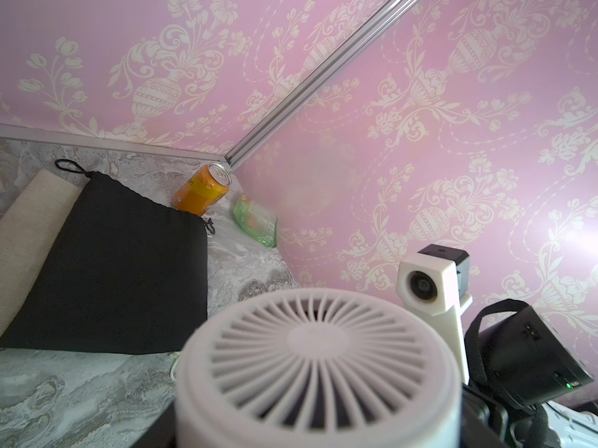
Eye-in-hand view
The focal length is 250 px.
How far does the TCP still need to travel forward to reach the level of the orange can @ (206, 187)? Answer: ~387mm.
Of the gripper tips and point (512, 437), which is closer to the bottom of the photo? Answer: Point (512, 437).
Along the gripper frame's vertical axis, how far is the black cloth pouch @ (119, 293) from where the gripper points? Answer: Down 146mm.
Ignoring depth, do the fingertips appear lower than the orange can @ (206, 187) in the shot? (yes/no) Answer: Yes.
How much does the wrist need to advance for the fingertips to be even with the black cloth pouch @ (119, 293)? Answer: ~198mm.
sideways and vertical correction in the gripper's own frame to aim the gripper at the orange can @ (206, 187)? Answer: Left 208mm; down 75mm.
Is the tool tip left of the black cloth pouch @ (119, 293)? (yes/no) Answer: No.
